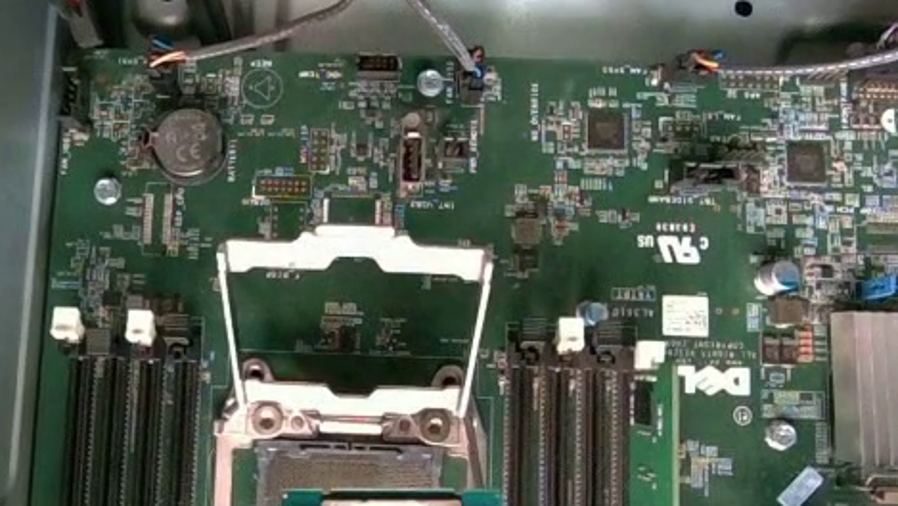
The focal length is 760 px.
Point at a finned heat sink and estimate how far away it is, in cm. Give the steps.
Pixel: (893, 388)
Edges: (890, 313), (890, 470)
Size in pixels = 470 - 313 = 157 px
Physical size ≈ 4.2 cm
Depth = focal length × physical size / size in pixels = 760 × 4.2 / 157 = 20.3 cm
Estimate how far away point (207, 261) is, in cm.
22.2
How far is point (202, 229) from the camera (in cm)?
22.3
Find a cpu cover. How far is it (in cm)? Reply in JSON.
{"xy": [357, 253], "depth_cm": 16.7}
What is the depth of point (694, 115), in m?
0.22
